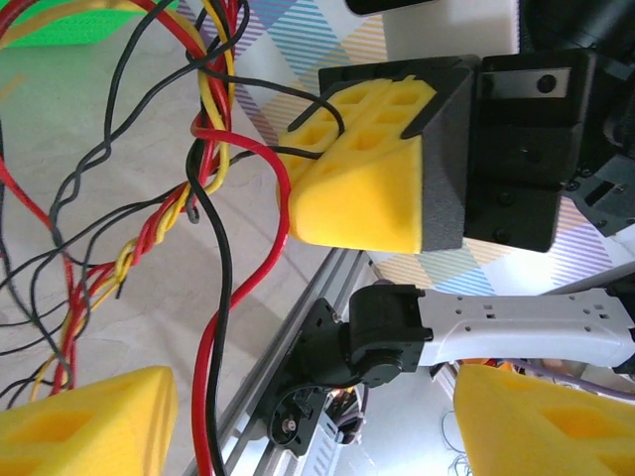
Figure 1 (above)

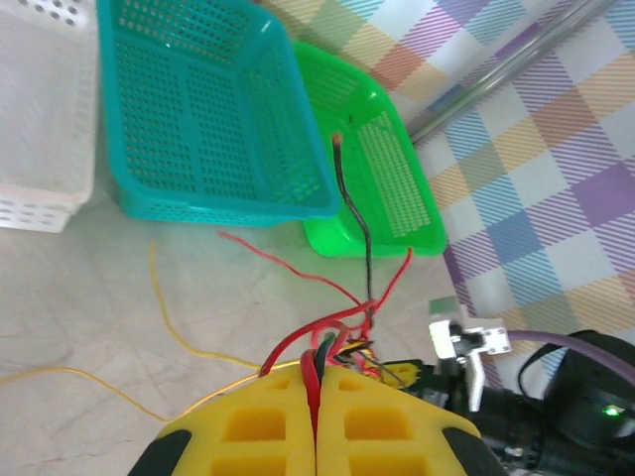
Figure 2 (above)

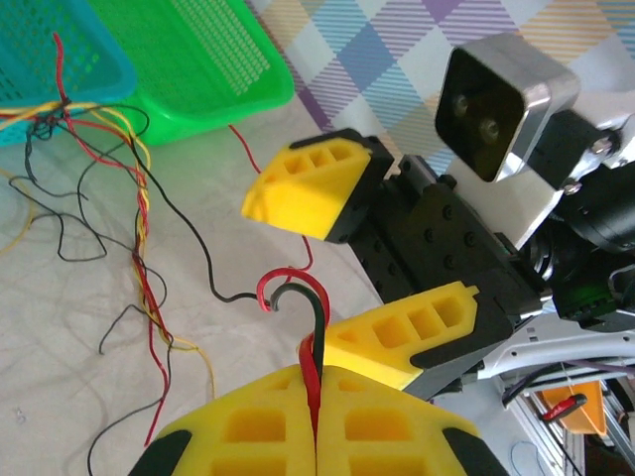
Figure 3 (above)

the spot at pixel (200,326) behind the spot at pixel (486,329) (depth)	0.273 m
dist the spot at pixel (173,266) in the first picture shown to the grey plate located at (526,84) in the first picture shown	0.322 m
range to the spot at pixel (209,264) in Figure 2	0.455 m
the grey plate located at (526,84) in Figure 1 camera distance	0.128 m
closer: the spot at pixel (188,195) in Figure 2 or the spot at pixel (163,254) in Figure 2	the spot at pixel (188,195) in Figure 2
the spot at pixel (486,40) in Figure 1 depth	0.142 m
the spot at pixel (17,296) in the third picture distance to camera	0.311 m
